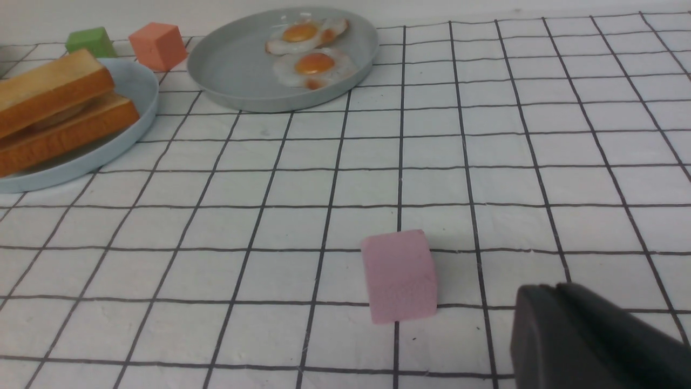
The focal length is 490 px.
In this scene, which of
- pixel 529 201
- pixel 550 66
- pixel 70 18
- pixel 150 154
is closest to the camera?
pixel 529 201

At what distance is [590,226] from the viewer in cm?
30.6

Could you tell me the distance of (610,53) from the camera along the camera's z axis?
45.6cm

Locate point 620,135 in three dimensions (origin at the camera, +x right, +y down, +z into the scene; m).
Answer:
(0.198, -0.051, 0.368)

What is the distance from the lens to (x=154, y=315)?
0.941 feet

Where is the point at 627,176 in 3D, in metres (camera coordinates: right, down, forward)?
(0.185, -0.018, 0.334)

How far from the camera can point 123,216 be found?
0.35 m

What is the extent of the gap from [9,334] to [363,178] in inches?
9.45

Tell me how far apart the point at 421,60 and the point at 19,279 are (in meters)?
0.38

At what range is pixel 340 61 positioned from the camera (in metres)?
0.48

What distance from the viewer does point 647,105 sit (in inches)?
15.47

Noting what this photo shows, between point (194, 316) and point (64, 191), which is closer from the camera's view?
point (194, 316)

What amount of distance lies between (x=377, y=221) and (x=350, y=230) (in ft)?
0.06

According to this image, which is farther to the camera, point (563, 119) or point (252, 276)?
point (563, 119)

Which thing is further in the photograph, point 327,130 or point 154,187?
point 327,130

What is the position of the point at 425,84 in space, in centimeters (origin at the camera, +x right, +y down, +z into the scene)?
(6.4, -10.8, 44.7)

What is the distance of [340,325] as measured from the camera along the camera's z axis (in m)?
0.27

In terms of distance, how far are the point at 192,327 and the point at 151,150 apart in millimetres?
190

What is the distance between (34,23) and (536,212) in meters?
0.61

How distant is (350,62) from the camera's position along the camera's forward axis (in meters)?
0.48

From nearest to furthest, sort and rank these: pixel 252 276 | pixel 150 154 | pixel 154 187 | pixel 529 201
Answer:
pixel 252 276 < pixel 529 201 < pixel 154 187 < pixel 150 154

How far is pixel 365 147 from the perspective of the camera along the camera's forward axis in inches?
15.23

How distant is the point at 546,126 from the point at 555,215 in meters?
0.10
